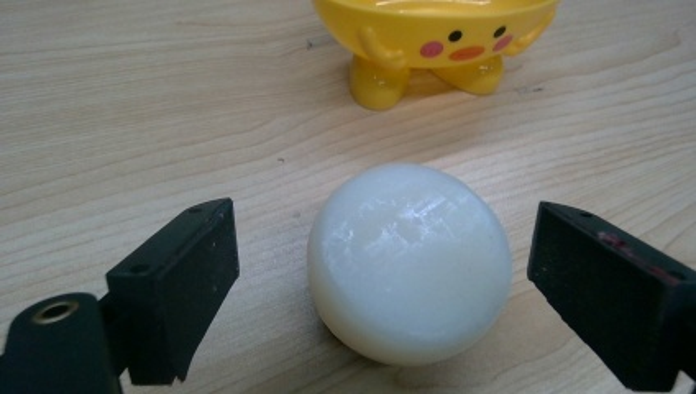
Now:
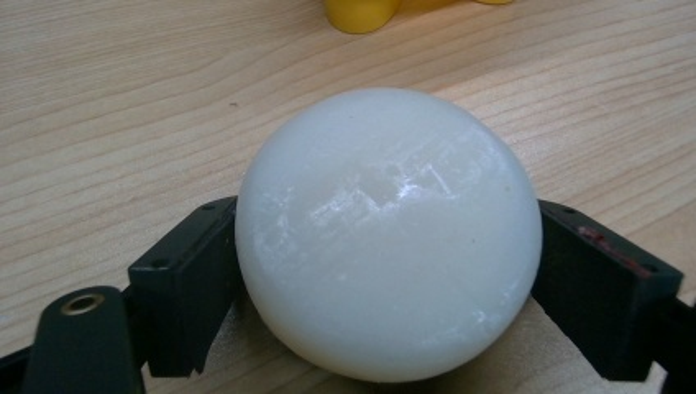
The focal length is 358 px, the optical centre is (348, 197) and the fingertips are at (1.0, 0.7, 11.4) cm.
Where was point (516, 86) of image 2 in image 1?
[493, 158]
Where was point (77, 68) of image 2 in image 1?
[154, 122]
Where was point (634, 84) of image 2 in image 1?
[577, 163]
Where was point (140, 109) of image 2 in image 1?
[206, 158]
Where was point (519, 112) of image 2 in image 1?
[496, 178]
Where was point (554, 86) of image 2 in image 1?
[521, 160]
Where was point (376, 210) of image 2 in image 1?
[408, 247]
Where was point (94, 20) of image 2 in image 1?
[165, 84]
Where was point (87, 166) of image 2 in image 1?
[166, 202]
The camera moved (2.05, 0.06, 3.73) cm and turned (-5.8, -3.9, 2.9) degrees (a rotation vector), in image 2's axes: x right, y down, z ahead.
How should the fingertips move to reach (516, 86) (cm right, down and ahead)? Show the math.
Match in image 1: (493, 158)
Lens distortion: small
Corrected for the turn = (493, 158) rotated by (5.8, 3.9, -2.9) degrees = (522, 111)
Shift in y = 111 − 86 = 25 px
Pixels from centre = 111 − 197 = -86 px
Depth = (focal length × move down − pixels from centre × move ahead) / shift = (358 × 0.06 − (-86) × 3.73) / 25 = (21.48 − (-320.78)) / 25 = 342.26 / 25 = 13.7 cm
Right of the camera = (x − centre x) × depth / focal length = (516 − 348) × 13.7 / 358 = 6.4 cm
Down from the camera = (y − centre y) × depth / focal length = (86 − 197) × 13.7 / 358 = -4.2 cm
From the fingertips = (right, down, depth) − fingertips = (6.4, -4.2, 13.7) − (1.0, 0.7, 11.4) = (5.4, -4.9, 2.3) cm
Is that point where the fingertips would close? no
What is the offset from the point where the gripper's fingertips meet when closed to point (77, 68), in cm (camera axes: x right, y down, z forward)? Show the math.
Match in image 1: (154, 122)
Lens distortion: small
Corrected for the turn = (154, 122) rotated by (5.8, 3.9, -2.9) degrees = (176, 96)
Shift in x = 176 − 77 = 99 px
Pixels from centre = 176 − 348 = -172 px
Depth = (focal length × move right − pixels from centre × move ahead) / shift = (358 × 2.05 − (-172) × 3.73) / 99 = (733.9 − (-641.56)) / 99 = 1375.46 / 99 = 13.9 cm
Right of the camera = (x − centre x) × depth / focal length = (77 − 348) × 13.9 / 358 = -10.5 cm
Down from the camera = (y − centre y) × depth / focal length = (68 − 197) × 13.9 / 358 = -5.0 cm
From the fingertips = (right, down, depth) − fingertips = (-10.5, -5.0, 13.9) − (1.0, 0.7, 11.4) = (-11.5, -5.7, 2.5) cm
Is that point where the fingertips would close? no
